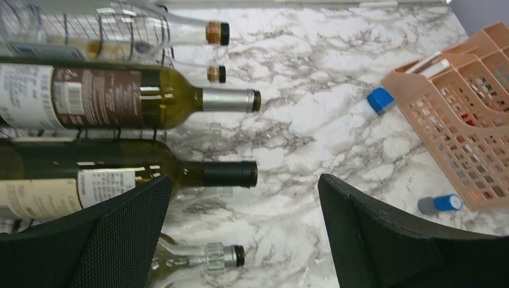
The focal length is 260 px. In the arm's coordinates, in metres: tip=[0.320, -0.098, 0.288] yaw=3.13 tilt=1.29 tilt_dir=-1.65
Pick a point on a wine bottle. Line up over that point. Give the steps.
Wine bottle: pixel (64, 94)
Where the gripper would land: (212, 229)
Gap right in the image ≈ -0.157 m
Gap up in the image ≈ 0.102 m
Image right, in the arm's axes = (cos(yaw), sin(yaw)) = (cos(3.13), sin(3.13)) = (-1.000, 0.012)
Image up, in the arm's axes = (-sin(yaw), cos(yaw)) = (-0.012, -1.000)
Move = gap right × image right + gap up × image up = -0.157 × (-1.000, 0.012) + 0.102 × (-0.012, -1.000) = (0.156, -0.104) m
Target = tip + move = (0.320, -0.098) + (0.156, -0.104) = (0.476, -0.202) m
Length of the move = √(0.156² + (-0.104)²) = 0.187 m
Lined up to begin with (within 0.02 m)? 0.187 ≥ 0.02, so no
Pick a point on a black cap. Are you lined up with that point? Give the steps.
Black cap: pixel (225, 26)
Where the gripper would land: (212, 229)
Gap right in the image ≈ -0.010 m (as if seen from straight overhead; perspective puts the point's pixel right of the landing spot)
Gap up in the image ≈ 0.217 m
Image right, in the arm's axes = (cos(yaw), sin(yaw)) = (cos(3.13), sin(3.13)) = (-1.000, 0.012)
Image up, in the arm's axes = (-sin(yaw), cos(yaw)) = (-0.012, -1.000)
Move = gap right × image right + gap up × image up = -0.010 × (-1.000, 0.012) + 0.217 × (-0.012, -1.000) = (0.007, -0.217) m
Target = tip + move = (0.320, -0.098) + (0.007, -0.217) = (0.327, -0.315) m
Length of the move = √(0.007² + (-0.217)²) = 0.217 m
Lined up (within 0.02 m)? 0.217 ≥ 0.02, so no
